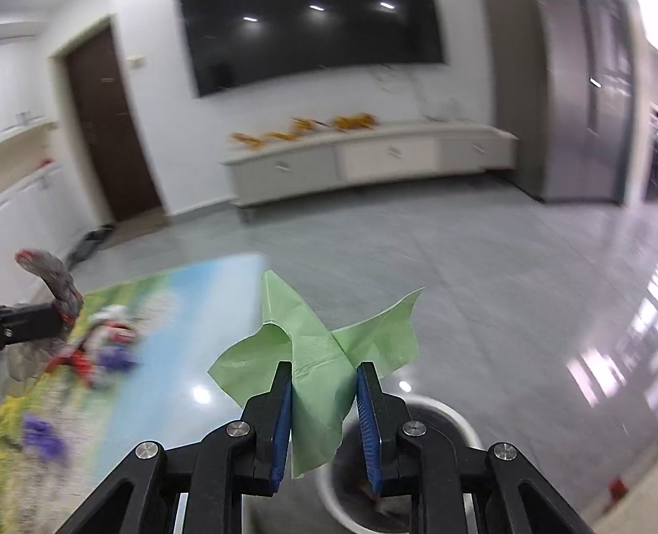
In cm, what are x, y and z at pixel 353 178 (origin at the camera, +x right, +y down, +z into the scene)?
(14.4, -51.9, 170.9)

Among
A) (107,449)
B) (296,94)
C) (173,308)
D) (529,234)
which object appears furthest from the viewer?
(296,94)

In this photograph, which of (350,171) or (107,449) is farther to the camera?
(350,171)

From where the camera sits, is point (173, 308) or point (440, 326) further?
point (440, 326)

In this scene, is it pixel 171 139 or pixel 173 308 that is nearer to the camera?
pixel 173 308

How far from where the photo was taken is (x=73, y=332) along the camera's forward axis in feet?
1.35

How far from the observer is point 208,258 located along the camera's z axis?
151.4 centimetres

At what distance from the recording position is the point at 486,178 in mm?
1932

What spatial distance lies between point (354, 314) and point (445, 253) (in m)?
0.53

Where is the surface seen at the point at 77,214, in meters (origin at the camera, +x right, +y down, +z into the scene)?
(-2.371, -0.565, 2.108)

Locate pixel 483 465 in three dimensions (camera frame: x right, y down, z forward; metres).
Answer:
(0.040, 0.050, 0.058)

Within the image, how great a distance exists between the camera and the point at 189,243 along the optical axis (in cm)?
172.9

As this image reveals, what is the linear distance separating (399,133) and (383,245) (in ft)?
2.37

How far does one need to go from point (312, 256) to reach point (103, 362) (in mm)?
1081

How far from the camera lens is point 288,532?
462mm

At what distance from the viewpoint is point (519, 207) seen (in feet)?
5.05

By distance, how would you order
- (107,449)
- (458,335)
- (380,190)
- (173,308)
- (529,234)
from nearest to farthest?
(107,449) < (173,308) < (458,335) < (529,234) < (380,190)

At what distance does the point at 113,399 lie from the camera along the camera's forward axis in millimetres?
284

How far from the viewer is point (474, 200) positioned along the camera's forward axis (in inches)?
65.42

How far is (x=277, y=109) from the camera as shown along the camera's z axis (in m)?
1.68

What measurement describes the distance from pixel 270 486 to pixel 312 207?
5.951 ft

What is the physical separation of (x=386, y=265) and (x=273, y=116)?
3.928ft

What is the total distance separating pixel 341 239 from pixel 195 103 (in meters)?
1.29
